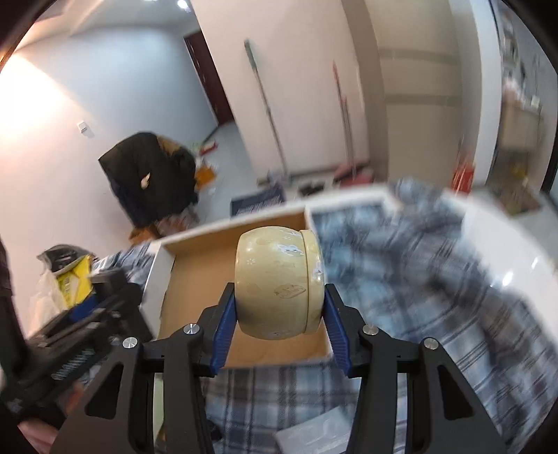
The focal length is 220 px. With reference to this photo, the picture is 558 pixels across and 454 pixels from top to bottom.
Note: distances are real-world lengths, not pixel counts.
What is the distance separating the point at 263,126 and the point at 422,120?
1.070 meters

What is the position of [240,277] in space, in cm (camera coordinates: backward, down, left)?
(-10.2, 2.2, 1.9)

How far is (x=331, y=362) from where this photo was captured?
185mm

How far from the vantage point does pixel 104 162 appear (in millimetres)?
1011

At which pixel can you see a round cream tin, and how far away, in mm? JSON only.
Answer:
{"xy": [276, 283], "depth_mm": 97}

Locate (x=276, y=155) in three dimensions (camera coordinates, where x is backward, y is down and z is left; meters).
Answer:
(-1.591, -0.598, 0.011)

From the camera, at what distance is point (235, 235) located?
0.298 metres

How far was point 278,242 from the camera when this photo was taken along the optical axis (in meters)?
0.108

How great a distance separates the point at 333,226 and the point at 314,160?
55.66 inches

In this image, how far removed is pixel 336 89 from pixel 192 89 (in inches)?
119.40

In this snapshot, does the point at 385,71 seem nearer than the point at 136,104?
Yes

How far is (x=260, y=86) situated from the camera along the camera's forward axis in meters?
1.201

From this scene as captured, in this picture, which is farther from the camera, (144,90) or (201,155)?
(201,155)

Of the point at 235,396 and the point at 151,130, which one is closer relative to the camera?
the point at 235,396

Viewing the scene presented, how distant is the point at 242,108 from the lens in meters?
1.331

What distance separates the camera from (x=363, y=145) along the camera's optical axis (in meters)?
1.437

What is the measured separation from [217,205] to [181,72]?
2.805 metres

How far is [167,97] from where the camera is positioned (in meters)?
2.312
